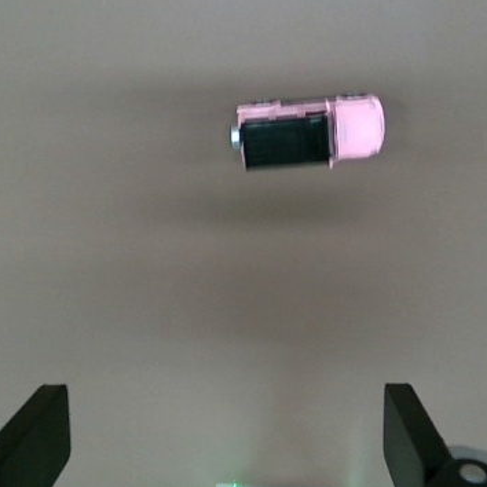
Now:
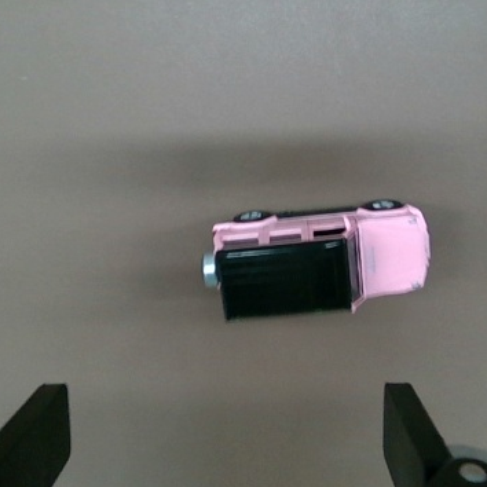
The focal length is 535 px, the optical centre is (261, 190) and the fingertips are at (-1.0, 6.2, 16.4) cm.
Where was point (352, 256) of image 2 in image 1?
[331, 129]
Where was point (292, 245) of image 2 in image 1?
[291, 120]
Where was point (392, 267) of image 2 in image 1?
[358, 138]
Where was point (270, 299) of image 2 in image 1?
[275, 156]
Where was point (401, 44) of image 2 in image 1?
out of view
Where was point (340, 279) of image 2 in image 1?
[322, 144]
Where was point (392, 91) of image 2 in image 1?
[363, 16]
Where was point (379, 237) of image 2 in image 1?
[349, 116]
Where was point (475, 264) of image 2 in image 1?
[417, 141]
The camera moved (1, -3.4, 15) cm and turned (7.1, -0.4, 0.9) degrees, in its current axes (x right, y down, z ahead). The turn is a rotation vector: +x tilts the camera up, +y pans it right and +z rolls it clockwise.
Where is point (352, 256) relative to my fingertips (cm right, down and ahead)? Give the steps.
Same point in image 1: (331, 129)
Lens distortion: small
With the camera's turn undone = (331, 129) rotated by (-7.1, 0.4, -0.9) degrees = (334, 194)
Shift in y = 194 - 256 = -62 px
Pixels from centre = 194 - 190 = 4 px
Depth = (focal length × move down - pixels from centre × move ahead) / shift = (535 × (-3.4) - 4 × 15) / (-62) = (-1819 - 60) / (-62) = -1879 / (-62) = 30.3 cm
Right of the camera = (x - centre x) × depth / focal length = (352 - 261) × 30.3 / 535 = 5.2 cm
Down from the camera = (y - centre y) × depth / focal length = (256 - 190) × 30.3 / 535 = 3.7 cm
Offset = (right, down, depth) - fingertips = (5.2, 3.7, 30.3) - (-1.0, 6.2, 16.4) = (6.2, -2.5, 13.9) cm
Is that point where the fingertips would close? no
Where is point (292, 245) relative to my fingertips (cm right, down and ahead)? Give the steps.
Same point in image 1: (291, 120)
Lens distortion: small
With the camera's turn undone = (291, 120) rotated by (-7.1, 0.4, -0.9) degrees = (294, 186)
Shift in y = 186 - 245 = -59 px
Pixels from centre = 186 - 190 = -4 px
Depth = (focal length × move down - pixels from centre × move ahead) / shift = (535 × (-3.4) - (-4) × 15) / (-59) = (-1819 - (-60)) / (-59) = -1759 / (-59) = 29.8 cm
Right of the camera = (x - centre x) × depth / focal length = (292 - 261) × 29.8 / 535 = 1.7 cm
Down from the camera = (y - centre y) × depth / focal length = (245 - 190) × 29.8 / 535 = 3.1 cm
Offset = (right, down, depth) - fingertips = (1.7, 3.1, 29.8) - (-1.0, 6.2, 16.4) = (2.7, -3.1, 13.4) cm
Is that point where the fingertips would close? no
